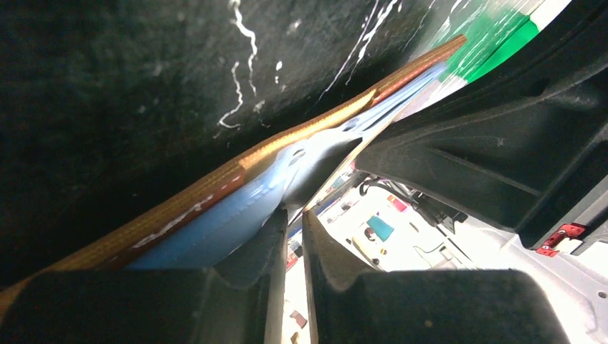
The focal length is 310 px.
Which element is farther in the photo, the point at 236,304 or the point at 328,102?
the point at 328,102

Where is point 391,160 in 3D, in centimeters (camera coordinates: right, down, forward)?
(4.6, -0.7, 15.3)

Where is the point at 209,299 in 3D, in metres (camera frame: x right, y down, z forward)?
(-0.010, 0.014, 0.035)

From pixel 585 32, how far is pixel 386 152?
81 mm

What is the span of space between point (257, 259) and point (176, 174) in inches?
1.45

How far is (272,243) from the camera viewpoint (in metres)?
0.10

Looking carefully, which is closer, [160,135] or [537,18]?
[160,135]

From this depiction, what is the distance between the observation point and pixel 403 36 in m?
0.09

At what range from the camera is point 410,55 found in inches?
4.29

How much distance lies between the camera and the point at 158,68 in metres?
0.04

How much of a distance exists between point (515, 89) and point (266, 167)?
4.08 inches

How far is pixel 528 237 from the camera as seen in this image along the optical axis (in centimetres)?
13.1

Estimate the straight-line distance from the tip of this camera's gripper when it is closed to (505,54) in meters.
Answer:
0.38

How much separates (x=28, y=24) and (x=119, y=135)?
0.056ft

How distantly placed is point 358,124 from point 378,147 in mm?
54

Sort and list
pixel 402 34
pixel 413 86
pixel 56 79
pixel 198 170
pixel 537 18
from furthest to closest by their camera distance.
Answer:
pixel 537 18
pixel 413 86
pixel 402 34
pixel 198 170
pixel 56 79

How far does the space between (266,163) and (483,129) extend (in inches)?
4.13

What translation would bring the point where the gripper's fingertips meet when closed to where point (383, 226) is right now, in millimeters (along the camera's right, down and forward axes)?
(863, 496, 2968)

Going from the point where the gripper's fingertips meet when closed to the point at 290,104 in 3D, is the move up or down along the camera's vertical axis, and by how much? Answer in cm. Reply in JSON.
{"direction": "up", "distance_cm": 3.3}

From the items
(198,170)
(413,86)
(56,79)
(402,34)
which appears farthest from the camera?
(413,86)

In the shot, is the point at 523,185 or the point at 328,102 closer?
the point at 328,102

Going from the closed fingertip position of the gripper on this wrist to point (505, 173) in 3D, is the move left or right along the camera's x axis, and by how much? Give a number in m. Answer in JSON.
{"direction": "right", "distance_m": 0.091}

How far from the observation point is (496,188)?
14.0cm

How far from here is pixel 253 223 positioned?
8.9cm

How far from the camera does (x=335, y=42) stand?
0.201 feet

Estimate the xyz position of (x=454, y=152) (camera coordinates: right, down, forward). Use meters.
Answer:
(0.071, -0.010, 0.139)

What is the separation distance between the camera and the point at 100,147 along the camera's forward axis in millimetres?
38
